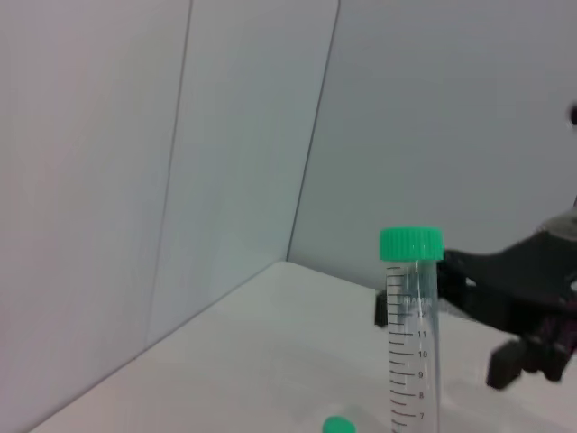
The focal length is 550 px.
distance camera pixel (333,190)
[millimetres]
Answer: The depth is 877 millimetres.
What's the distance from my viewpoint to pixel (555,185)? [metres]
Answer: That's 0.751 metres.
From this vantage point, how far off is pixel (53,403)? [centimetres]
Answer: It's roughly 46.3 centimetres from the lens.
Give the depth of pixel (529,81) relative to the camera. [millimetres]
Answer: Depth: 737 millimetres.
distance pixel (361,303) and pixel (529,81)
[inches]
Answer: Around 15.0 inches.
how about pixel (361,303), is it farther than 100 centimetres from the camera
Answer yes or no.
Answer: No
